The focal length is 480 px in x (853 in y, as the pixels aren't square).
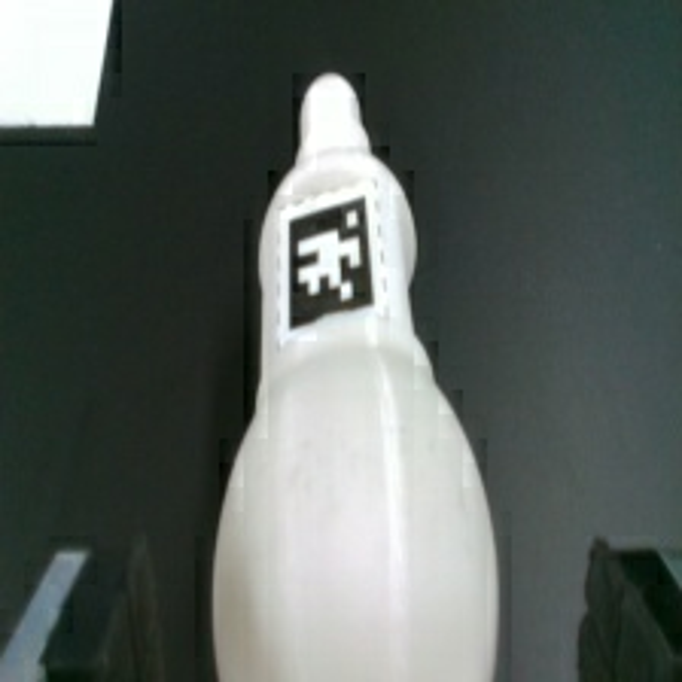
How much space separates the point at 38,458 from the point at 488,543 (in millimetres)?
131

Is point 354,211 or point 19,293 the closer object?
point 354,211

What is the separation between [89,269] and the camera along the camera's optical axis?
0.16m

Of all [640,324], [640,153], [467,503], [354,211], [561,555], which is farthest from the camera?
[640,153]

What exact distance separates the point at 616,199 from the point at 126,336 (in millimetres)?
175

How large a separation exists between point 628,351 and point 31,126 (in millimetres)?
216

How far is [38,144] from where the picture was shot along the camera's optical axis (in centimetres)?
17.5

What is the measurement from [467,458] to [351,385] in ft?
0.09

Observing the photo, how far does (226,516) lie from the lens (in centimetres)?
10.4

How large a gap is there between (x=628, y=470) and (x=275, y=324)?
11.4 centimetres

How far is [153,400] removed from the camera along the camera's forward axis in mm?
151

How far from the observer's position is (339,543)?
89mm

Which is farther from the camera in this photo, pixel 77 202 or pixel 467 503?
pixel 77 202

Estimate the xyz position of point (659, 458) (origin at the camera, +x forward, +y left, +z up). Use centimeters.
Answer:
(15.2, -9.9, -2.2)

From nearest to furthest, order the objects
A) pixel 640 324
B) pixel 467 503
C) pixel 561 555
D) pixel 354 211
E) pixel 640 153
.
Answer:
pixel 467 503 < pixel 354 211 < pixel 561 555 < pixel 640 324 < pixel 640 153

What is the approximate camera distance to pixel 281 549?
0.09 m

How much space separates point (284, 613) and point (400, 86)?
135mm

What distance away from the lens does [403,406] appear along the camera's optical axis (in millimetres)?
97

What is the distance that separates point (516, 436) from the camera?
152mm

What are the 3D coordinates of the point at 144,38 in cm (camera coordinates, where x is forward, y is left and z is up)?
(19.0, 7.9, 6.6)

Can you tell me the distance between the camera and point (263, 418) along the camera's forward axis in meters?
0.10

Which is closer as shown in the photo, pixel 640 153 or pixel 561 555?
pixel 561 555

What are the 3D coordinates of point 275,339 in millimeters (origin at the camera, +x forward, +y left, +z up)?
(115, 17, 0)
